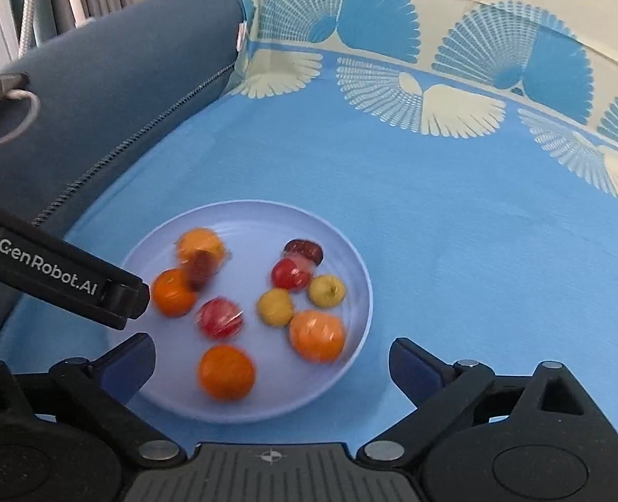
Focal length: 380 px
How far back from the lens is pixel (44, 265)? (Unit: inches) 4.4
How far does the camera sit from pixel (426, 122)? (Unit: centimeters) 48.1
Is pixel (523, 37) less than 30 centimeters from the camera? No
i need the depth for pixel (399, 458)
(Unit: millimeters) 57
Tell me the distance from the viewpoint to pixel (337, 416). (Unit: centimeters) 22.9
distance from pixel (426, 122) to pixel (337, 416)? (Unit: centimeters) 40.1
